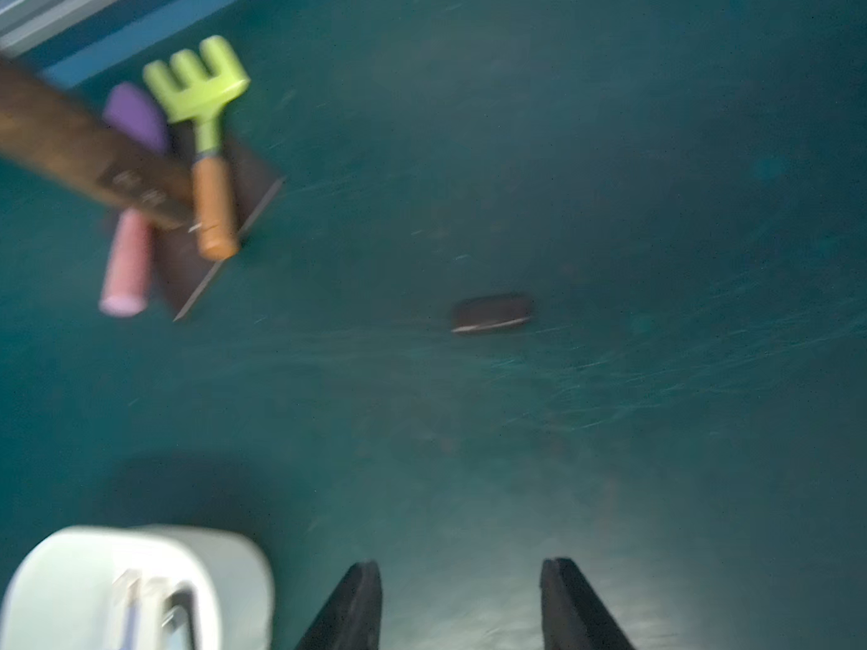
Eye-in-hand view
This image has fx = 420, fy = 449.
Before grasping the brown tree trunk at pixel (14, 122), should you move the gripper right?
no
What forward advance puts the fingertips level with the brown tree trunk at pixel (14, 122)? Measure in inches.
8.6 in
